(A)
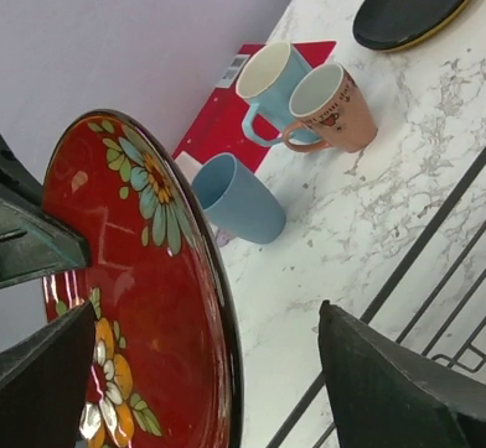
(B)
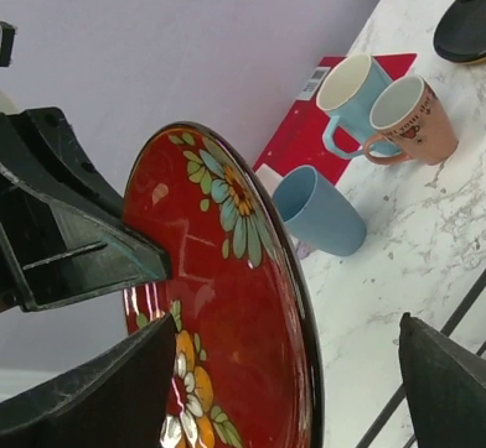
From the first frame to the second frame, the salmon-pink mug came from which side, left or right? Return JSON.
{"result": "left"}

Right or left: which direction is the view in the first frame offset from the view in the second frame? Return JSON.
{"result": "right"}

